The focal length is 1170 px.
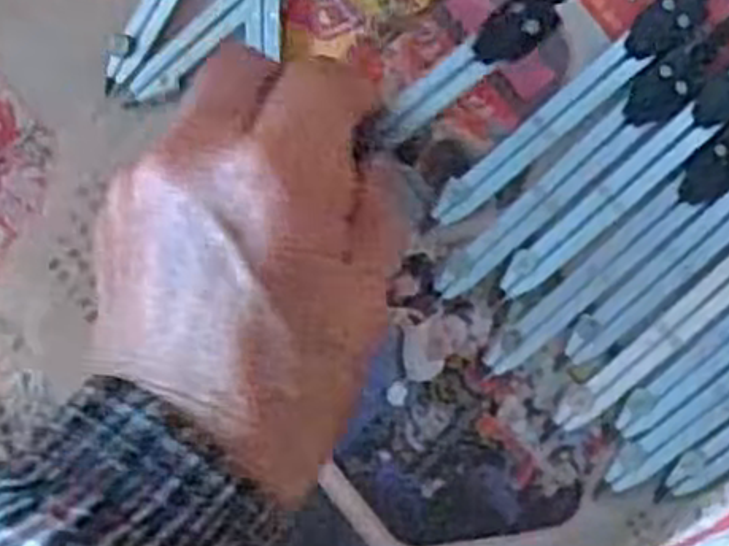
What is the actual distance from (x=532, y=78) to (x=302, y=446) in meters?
0.136

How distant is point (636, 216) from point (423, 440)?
0.088 metres

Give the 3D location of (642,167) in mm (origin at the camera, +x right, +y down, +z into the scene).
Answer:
(78, -29, 324)

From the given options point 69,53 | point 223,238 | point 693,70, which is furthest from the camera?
point 69,53

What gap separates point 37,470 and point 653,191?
178mm

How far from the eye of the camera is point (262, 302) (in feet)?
0.812

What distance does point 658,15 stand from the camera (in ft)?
1.051

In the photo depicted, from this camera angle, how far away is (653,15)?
321 mm

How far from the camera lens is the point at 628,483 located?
326 mm

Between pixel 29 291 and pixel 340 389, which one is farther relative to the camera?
pixel 29 291

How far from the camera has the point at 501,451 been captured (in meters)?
0.335

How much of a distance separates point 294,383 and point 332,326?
16mm

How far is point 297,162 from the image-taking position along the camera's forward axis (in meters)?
0.252

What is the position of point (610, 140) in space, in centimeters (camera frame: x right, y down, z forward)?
(6.9, -3.7, 32.5)

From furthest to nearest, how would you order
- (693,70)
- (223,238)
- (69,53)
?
(69,53) > (693,70) > (223,238)

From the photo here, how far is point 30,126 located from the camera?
353mm

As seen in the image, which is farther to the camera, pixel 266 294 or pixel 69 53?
pixel 69 53

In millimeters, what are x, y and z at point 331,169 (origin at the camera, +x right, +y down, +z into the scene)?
(-7, -23, 260)

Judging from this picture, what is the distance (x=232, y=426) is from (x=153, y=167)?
57 millimetres

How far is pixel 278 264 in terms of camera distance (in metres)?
0.248

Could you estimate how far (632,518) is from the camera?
33.1 centimetres

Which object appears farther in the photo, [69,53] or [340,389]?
[69,53]

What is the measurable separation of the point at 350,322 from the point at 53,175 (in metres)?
0.131
